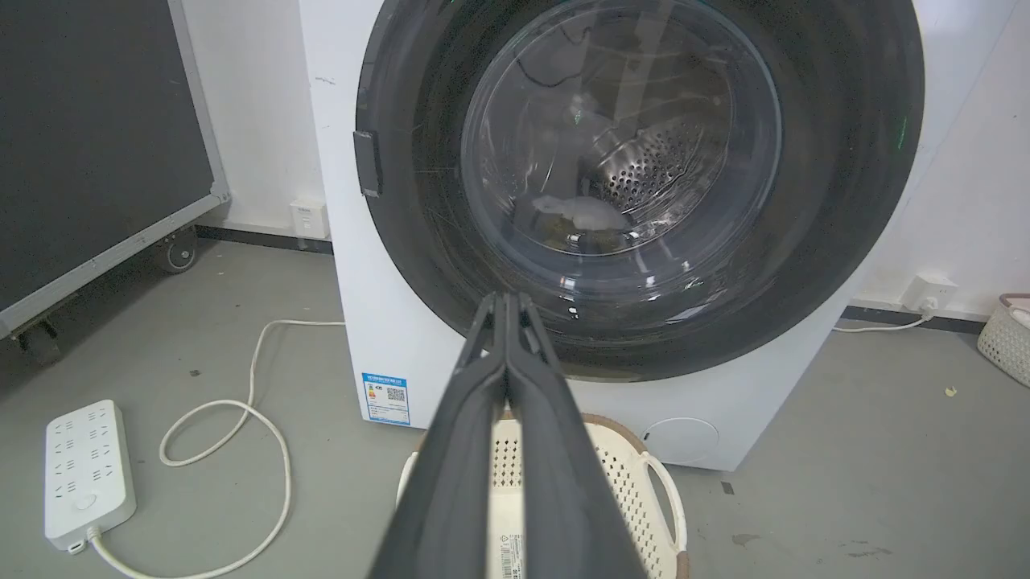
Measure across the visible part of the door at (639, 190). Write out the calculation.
Actual size ~ 48.5 cm
Edge pixels: (361, 190), (902, 190)
Apparent size = 902 - 361 = 541 px
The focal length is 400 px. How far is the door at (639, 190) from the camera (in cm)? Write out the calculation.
Distance from the camera = focal length * actual size / apparent size = 400 * 48.5 / 541 = 35.9 cm
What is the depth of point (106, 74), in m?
0.690
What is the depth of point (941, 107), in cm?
32.6
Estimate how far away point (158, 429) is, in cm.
63.4
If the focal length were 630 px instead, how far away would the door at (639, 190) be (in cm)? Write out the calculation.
Distance from the camera = focal length * actual size / apparent size = 630 * 48.5 / 541 = 56.5 cm
